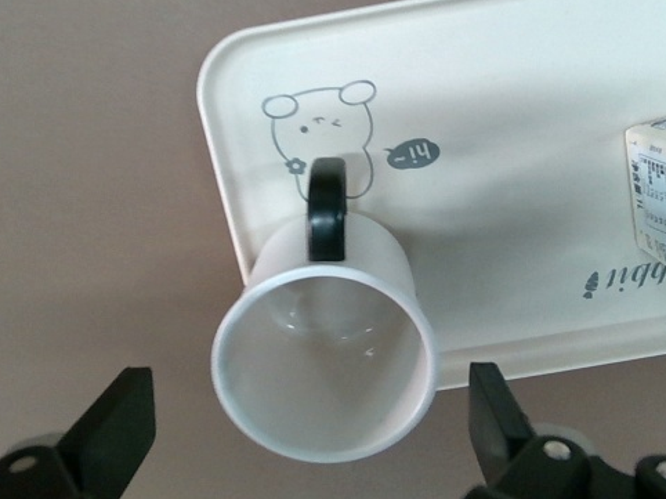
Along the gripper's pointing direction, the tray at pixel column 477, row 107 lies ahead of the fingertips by 124mm.
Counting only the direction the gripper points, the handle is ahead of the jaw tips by 65mm.
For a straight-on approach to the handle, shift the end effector 1mm right and 50mm up.
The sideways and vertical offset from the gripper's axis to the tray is 77mm right and 87mm up.
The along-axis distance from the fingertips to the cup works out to 134mm.
